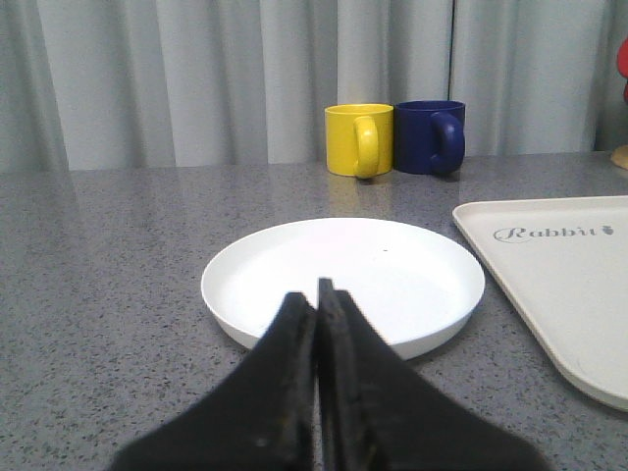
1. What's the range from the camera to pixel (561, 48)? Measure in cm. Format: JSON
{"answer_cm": 63.4}
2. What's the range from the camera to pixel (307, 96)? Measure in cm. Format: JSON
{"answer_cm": 67.2}
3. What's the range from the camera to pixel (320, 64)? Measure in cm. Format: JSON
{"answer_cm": 66.7}
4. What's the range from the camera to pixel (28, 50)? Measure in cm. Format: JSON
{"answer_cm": 65.4}
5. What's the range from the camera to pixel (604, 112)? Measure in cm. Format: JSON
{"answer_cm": 66.9}
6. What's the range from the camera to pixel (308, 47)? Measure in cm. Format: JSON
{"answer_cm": 65.1}
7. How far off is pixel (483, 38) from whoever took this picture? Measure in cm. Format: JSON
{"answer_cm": 63.5}
